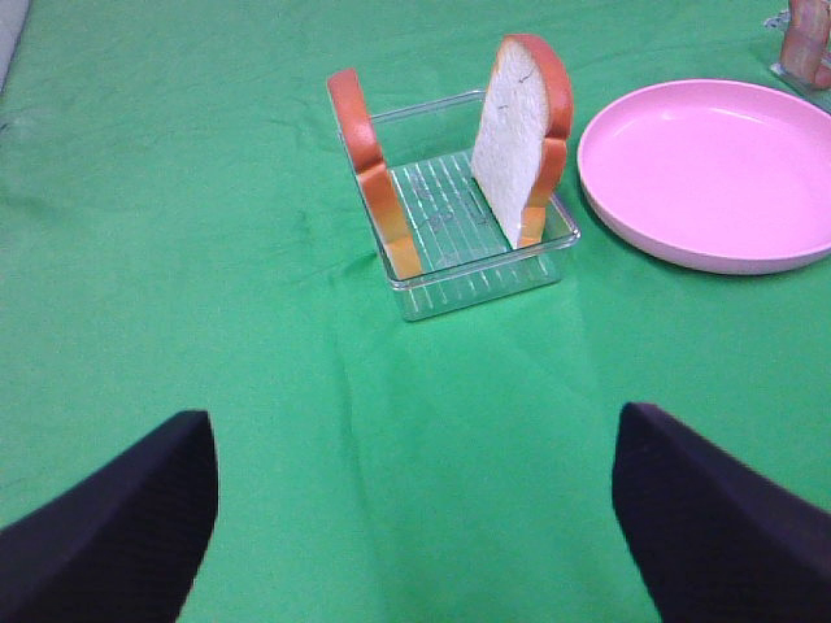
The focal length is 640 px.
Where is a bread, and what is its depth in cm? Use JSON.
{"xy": [517, 162], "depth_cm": 45.3}
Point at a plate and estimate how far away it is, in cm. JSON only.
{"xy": [705, 171], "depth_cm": 51.7}
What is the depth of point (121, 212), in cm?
56.0
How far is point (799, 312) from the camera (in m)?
0.429
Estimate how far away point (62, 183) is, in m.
0.594
